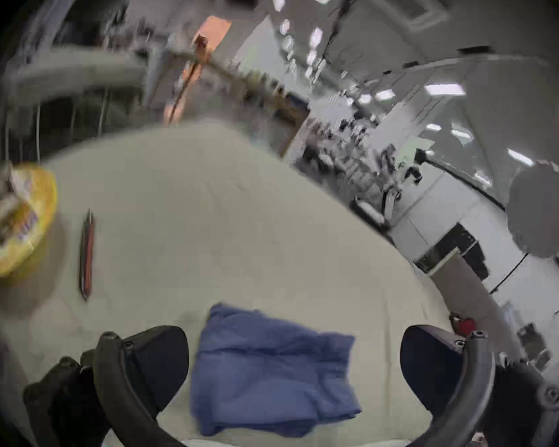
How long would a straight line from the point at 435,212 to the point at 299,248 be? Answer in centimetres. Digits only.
335.7
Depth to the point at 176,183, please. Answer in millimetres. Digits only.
413
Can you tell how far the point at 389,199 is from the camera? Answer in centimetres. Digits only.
250.8
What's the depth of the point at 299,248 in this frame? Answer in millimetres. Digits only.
498
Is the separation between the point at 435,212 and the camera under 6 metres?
Yes
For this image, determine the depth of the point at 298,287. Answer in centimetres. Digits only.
38.4
